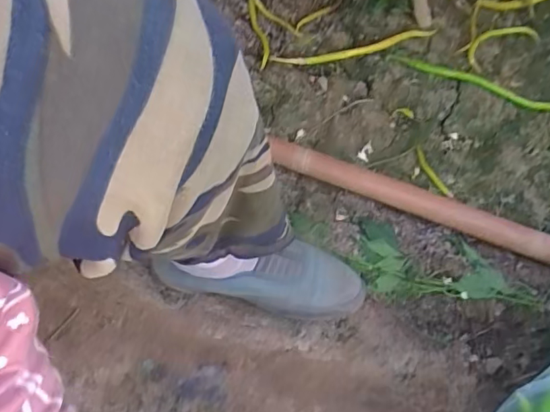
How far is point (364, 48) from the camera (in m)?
0.771
